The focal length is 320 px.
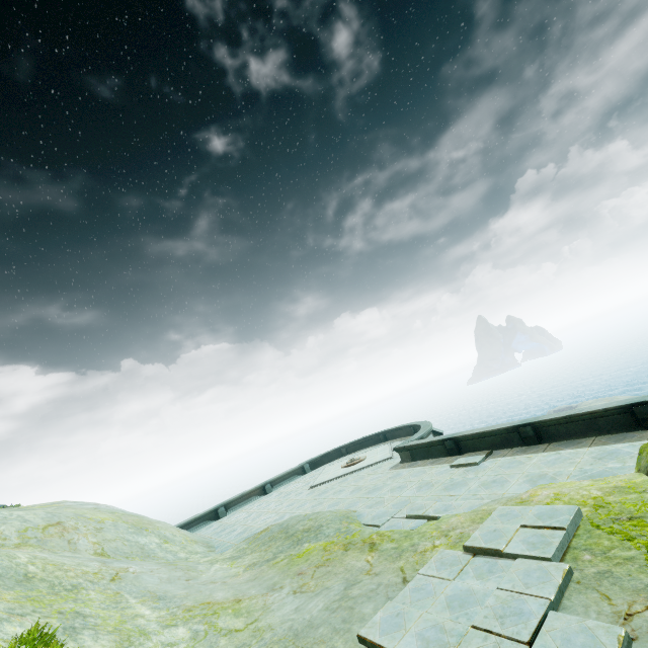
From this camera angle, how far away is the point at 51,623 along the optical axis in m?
5.83

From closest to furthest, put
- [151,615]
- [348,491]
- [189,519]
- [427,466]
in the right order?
[151,615]
[427,466]
[348,491]
[189,519]

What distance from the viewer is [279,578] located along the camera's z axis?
833 centimetres

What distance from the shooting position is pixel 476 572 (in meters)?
5.45

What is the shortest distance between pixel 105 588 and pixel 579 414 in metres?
15.0

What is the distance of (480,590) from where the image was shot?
4969mm

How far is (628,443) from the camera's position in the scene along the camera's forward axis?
9.64 meters

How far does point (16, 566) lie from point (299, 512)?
440 inches

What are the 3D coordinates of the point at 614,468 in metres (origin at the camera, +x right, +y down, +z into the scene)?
(7.67, 3.82, 8.57)

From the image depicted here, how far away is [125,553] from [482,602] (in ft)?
46.0

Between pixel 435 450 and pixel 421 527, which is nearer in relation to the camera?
pixel 421 527

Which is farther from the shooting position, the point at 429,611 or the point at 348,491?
the point at 348,491

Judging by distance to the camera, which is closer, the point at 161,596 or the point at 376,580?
the point at 376,580

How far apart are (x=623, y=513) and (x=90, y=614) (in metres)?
10.3

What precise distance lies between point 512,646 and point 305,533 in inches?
333

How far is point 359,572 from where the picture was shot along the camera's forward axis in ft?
23.5

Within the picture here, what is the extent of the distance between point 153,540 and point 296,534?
7.78 meters

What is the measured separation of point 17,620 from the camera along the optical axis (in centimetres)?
554

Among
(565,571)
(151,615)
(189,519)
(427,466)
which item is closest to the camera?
(565,571)

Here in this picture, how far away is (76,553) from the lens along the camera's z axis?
11.7m

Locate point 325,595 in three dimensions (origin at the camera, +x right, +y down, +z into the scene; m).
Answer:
(0.03, 5.65, 6.73)

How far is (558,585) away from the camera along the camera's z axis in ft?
14.7

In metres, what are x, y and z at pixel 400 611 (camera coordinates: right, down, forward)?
(1.22, 4.59, 5.18)
